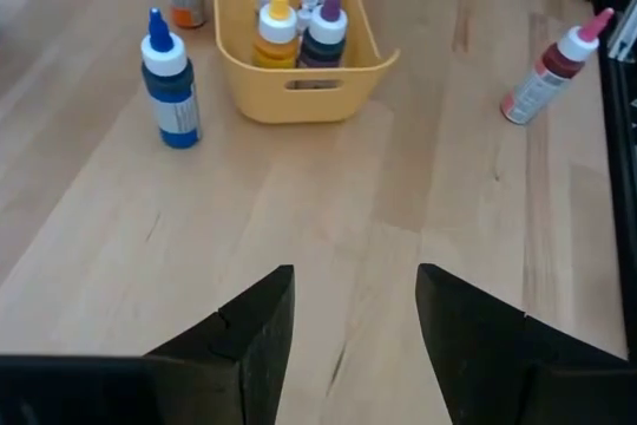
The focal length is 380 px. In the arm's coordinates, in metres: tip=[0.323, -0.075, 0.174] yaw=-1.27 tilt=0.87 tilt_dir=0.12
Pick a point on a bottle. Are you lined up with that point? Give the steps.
Bottle: at (559, 64)
Where the gripper would land if lowered vertically: (273, 367)
Offset right in the picture ≈ 0.234 m
Offset up in the picture ≈ 0.246 m
Picture right, in the arm's axes = (cos(yaw), sin(yaw)) = (cos(-1.27), sin(-1.27)) = (0.296, -0.955)
Picture up, in the arm's axes = (-sin(yaw), cos(yaw)) = (0.955, 0.296)
Move = offset right × picture right + offset up × picture up = 0.234 × (0.296, -0.955) + 0.246 × (0.955, 0.296) = (0.304, -0.151) m
Target = tip + move = (0.323, -0.075) + (0.304, -0.151) = (0.627, -0.226) m
Distance to move = √(0.304² + (-0.151)²) = 0.339 m
Lined up (within 0.02 m)? 0.339 ≥ 0.02, so no
